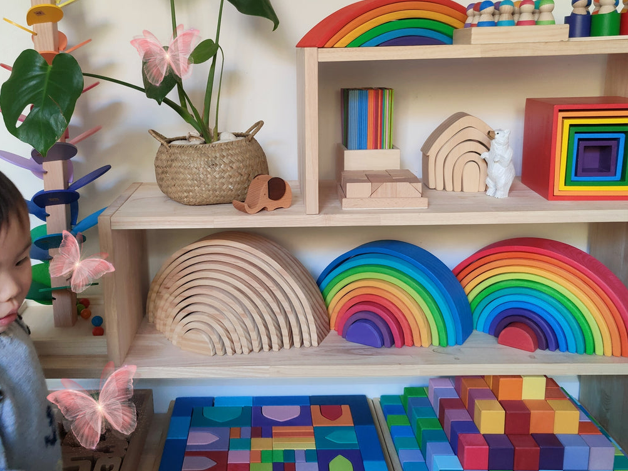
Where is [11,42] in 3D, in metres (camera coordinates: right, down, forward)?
(-0.68, -0.43, 1.34)

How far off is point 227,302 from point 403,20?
633 mm

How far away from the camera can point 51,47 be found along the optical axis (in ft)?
3.82

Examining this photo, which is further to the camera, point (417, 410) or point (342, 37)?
point (417, 410)

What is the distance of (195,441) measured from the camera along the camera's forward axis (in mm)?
1397

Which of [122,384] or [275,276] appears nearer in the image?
[122,384]

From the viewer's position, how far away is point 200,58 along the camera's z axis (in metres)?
1.15

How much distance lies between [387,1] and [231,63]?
425 mm

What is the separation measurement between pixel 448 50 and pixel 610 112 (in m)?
0.36

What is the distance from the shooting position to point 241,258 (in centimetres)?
130

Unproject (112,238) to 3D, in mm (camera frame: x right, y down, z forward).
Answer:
(-373, 5, 1142)

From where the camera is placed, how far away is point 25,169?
1405mm

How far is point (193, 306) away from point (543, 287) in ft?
2.36

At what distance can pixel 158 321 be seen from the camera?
4.33ft

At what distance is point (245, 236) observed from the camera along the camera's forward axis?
1.36m

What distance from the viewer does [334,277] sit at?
138 cm

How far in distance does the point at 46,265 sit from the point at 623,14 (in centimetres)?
121

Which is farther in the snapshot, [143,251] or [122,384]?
[143,251]

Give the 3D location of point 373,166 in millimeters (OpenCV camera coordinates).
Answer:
(122, -143, 1312)

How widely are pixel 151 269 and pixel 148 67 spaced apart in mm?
576

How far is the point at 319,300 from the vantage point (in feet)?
4.50
